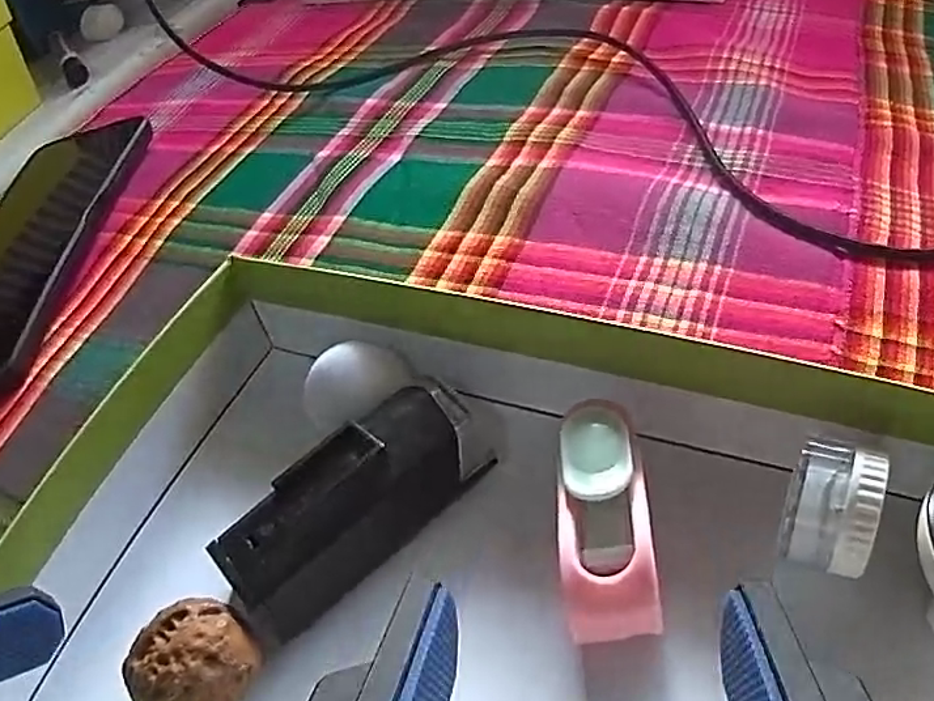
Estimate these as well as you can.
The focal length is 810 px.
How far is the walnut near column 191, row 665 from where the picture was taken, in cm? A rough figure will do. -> The camera is 13 cm from the walnut near column 191, row 665.
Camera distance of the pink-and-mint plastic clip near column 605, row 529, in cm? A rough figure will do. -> About 15 cm from the camera.
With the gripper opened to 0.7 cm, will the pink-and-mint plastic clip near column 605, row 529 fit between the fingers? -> nope
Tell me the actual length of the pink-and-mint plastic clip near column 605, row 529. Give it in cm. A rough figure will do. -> Maybe 5 cm.
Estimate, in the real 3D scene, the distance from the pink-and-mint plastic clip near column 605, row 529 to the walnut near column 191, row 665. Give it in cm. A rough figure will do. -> They're about 8 cm apart.
